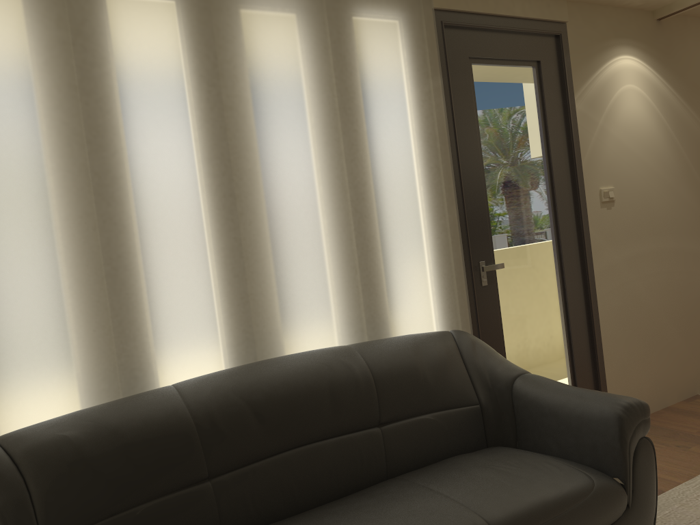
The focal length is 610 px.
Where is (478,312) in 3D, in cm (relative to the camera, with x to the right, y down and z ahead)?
(68, 26, 322)

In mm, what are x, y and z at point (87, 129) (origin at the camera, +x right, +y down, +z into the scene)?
(-969, -491, 2241)

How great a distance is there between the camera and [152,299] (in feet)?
7.67

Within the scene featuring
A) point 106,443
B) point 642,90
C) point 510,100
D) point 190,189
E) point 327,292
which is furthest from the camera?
point 642,90

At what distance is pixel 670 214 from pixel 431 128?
2.04 meters

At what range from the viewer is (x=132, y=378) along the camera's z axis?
7.52 feet

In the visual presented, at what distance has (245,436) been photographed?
2.07 m

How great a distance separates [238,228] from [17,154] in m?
0.84

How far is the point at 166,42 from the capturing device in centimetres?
240

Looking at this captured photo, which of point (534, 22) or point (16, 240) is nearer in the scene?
point (16, 240)

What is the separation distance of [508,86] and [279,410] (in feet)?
7.52

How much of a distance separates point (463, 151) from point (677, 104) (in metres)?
1.95

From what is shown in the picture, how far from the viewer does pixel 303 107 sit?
2.69 metres

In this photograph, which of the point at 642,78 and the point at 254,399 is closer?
the point at 254,399

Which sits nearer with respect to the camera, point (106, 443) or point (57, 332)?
point (106, 443)

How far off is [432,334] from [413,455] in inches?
22.2

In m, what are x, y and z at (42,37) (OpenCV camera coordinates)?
(-1.10, -0.81, 2.18)

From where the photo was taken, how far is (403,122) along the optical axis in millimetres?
2961

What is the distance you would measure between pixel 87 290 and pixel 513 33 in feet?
8.60

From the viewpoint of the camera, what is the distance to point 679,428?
3.57 m

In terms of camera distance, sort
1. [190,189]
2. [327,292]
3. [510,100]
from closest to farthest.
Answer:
[190,189] < [327,292] < [510,100]

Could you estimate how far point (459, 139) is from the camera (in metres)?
3.19

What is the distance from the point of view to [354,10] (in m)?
2.84
